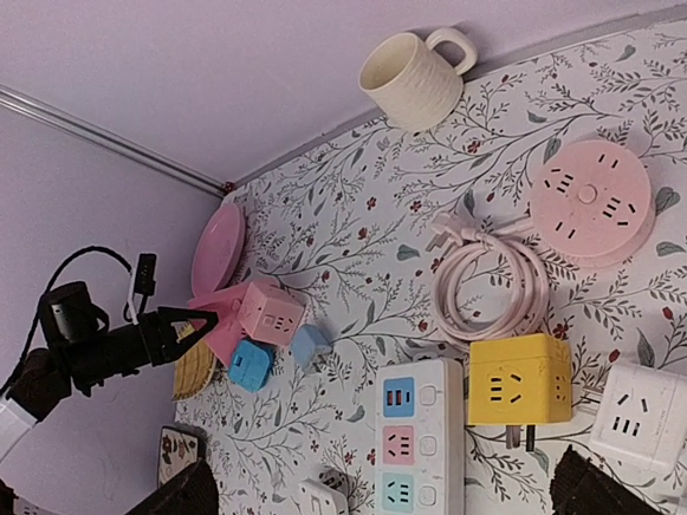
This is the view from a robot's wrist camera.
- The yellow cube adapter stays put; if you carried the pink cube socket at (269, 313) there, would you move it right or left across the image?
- right
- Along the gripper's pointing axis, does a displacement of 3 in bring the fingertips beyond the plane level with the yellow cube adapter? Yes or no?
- no
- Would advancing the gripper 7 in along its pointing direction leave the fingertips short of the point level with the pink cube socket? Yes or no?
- yes
